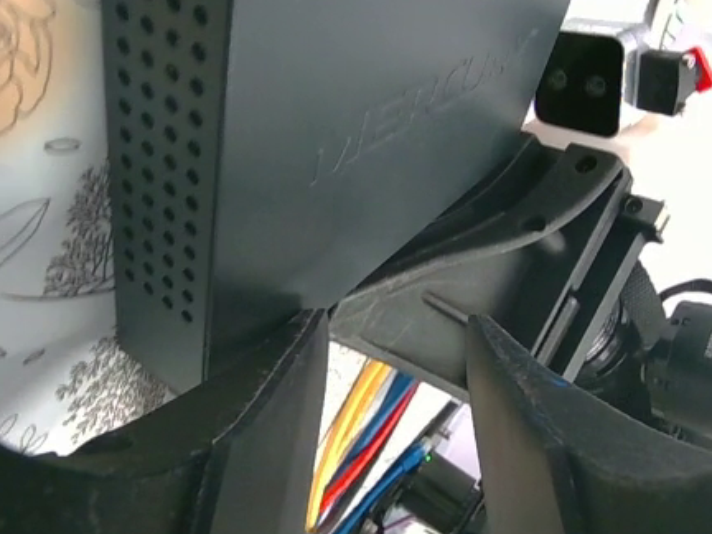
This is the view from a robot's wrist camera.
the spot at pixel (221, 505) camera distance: 0.067 m.
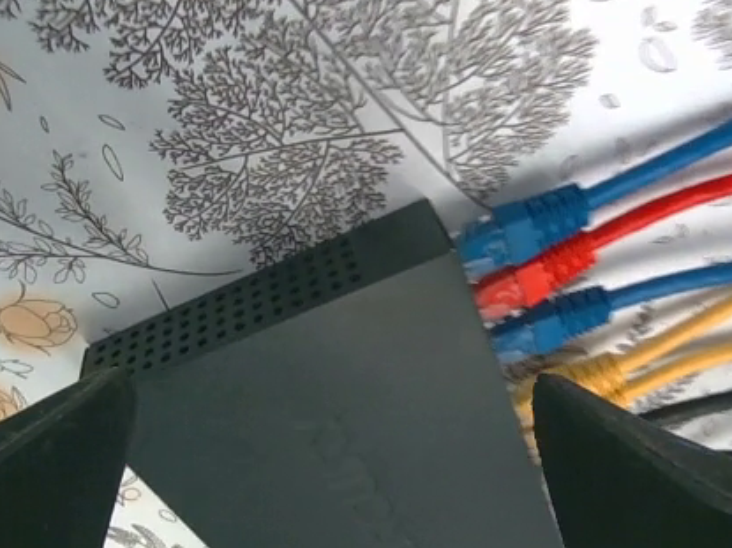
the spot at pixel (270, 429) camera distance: 0.179 m.
